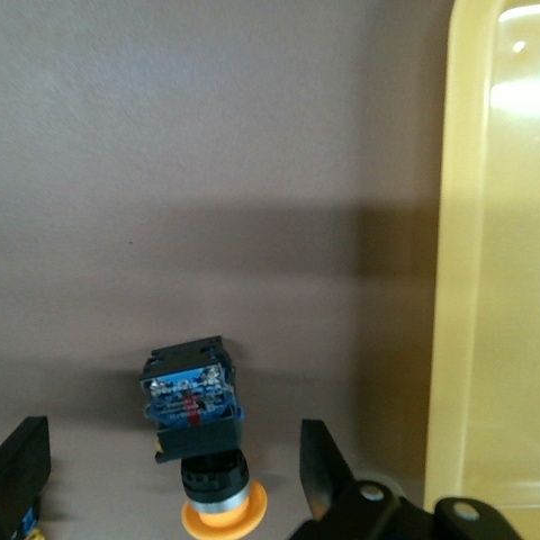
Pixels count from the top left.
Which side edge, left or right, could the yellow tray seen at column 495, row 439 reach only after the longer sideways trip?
left
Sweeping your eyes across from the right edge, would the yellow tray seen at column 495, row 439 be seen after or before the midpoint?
before
